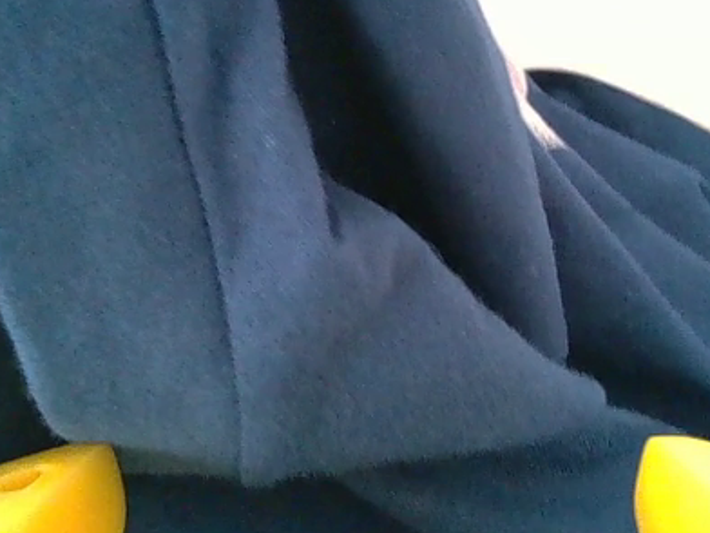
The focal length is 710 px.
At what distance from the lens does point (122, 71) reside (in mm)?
70

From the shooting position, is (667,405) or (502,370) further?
(667,405)

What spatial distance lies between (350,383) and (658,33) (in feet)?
0.863

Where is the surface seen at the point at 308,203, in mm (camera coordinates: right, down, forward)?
(-5, -7, 81)

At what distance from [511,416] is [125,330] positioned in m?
0.055

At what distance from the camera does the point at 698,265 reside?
20.5cm

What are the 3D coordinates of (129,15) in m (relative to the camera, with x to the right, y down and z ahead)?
(-0.022, -0.025, 0.069)

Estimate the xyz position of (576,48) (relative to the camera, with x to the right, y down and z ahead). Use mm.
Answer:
(96, -95, 300)

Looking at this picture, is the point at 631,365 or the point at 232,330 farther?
the point at 631,365

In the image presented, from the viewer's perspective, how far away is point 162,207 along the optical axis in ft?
0.248

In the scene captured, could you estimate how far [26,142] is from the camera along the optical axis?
70 millimetres

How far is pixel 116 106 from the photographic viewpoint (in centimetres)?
7.1

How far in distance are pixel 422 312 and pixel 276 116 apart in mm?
32

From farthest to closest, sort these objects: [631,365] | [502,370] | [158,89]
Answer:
[631,365]
[502,370]
[158,89]

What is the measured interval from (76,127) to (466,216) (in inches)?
2.32

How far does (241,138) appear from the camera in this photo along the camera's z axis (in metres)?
0.078

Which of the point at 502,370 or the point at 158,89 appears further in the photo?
the point at 502,370

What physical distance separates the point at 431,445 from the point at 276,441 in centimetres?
2.4

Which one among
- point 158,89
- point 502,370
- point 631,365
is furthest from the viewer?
point 631,365

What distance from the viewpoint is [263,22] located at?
0.258 ft

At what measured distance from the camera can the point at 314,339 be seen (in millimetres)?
83

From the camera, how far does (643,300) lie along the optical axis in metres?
0.167

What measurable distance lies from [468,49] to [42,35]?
53mm
